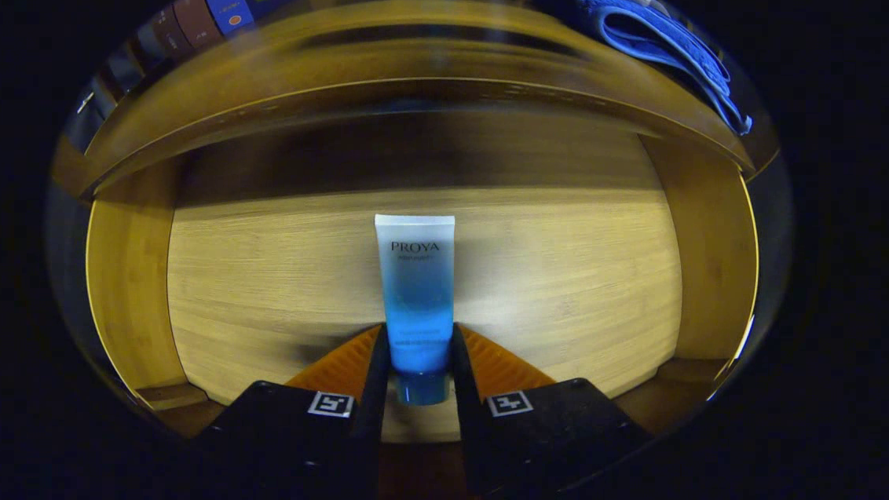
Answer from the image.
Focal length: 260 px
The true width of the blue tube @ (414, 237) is 34 mm.
